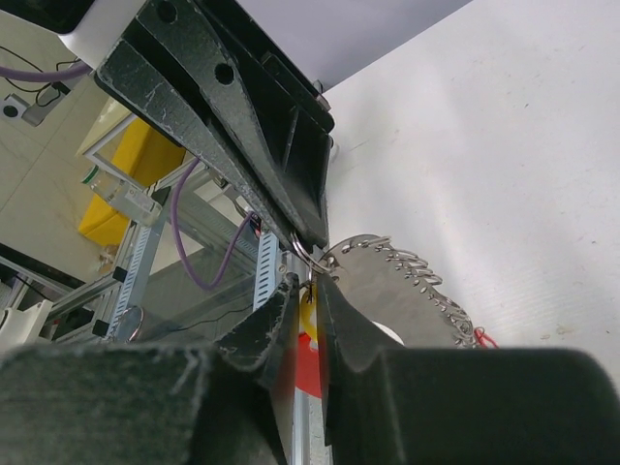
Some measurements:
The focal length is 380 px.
Order the surface at [79, 137] and the surface at [326, 46] by distance to the camera: which is closest?
1. the surface at [79, 137] 2. the surface at [326, 46]
=> 2
Order the surface at [434, 247] and the surface at [387, 62] by distance to the camera: which is closest?
1. the surface at [434, 247] 2. the surface at [387, 62]
=> 1
Order the surface at [384, 179] and the surface at [479, 184] by distance to the camera: which is closest?
1. the surface at [479, 184] 2. the surface at [384, 179]
=> 1
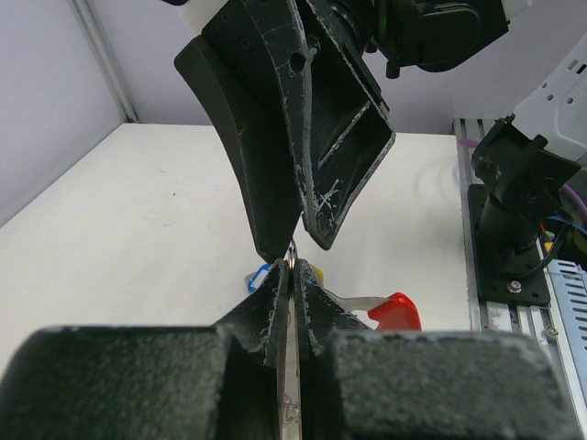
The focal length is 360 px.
Order the surface at [139, 235] and the surface at [562, 258] by distance to the camera: which is closest?
1. the surface at [139, 235] 2. the surface at [562, 258]
=> 2
Order the surface at [362, 195] and the surface at [431, 111] by distance to the camera: which is closest?
1. the surface at [362, 195] 2. the surface at [431, 111]
=> 1
Order the surface at [124, 318] and the surface at [182, 156] by distance to the camera: which is closest?
1. the surface at [124, 318] 2. the surface at [182, 156]
=> 1
